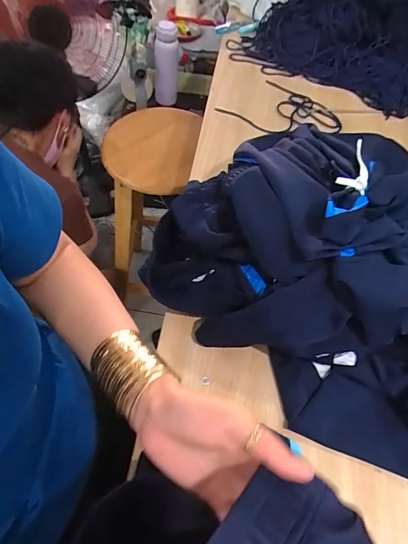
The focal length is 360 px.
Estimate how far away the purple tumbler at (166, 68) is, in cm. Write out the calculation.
Edge pixels: (166, 19), (166, 106)
Real size ≈ 31.4 cm
Apparent size = 106 − 19 = 87 px
Distance from the camera = focal length × real size / apparent size = 360 × 31.4 / 87 = 129.9 cm
